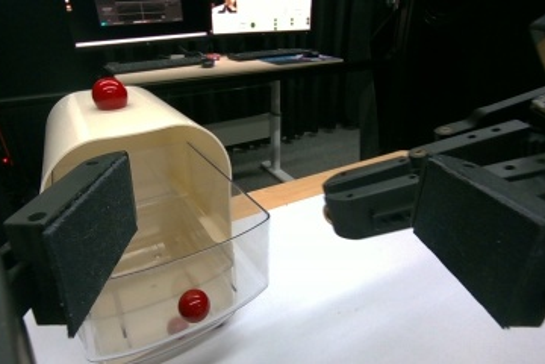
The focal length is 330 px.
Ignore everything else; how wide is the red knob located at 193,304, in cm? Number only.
1.6
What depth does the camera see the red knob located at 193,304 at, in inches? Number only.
6.8
